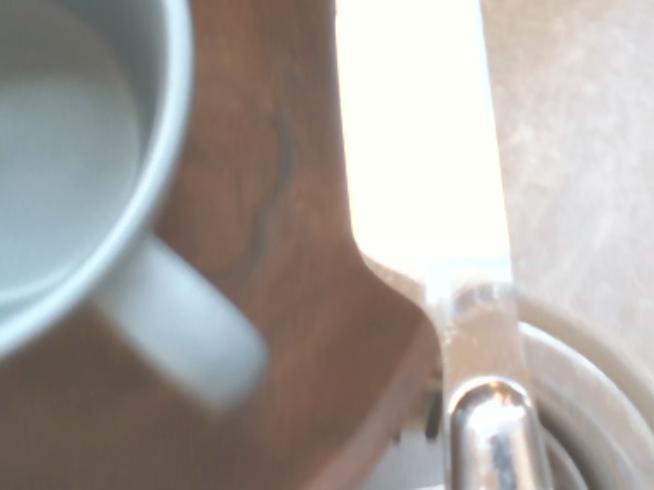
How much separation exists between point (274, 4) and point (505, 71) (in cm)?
5.6

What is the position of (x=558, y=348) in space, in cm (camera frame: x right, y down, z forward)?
(5.0, 2.2, 23.1)

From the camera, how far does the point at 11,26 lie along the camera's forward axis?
0.204 meters

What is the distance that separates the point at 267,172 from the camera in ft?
0.720

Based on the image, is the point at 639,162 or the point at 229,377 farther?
the point at 639,162

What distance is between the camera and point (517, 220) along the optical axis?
0.764 ft

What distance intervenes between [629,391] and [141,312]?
12.6 centimetres

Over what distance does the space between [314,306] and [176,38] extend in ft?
0.274

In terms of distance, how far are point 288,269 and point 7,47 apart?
7.2 centimetres

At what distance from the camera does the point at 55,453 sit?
21.7 centimetres

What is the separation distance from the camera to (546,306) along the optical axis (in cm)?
23.1

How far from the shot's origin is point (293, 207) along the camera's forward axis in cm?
21.8

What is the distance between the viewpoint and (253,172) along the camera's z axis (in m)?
0.220

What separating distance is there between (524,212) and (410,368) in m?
0.066

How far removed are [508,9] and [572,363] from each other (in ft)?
0.262

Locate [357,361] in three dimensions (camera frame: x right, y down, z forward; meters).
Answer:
(0.006, 0.022, 0.196)

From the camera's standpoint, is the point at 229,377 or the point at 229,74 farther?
the point at 229,74

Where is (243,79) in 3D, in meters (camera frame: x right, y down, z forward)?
(-0.018, -0.035, 0.221)

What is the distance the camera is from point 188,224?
0.720ft

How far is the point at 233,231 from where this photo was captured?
219mm
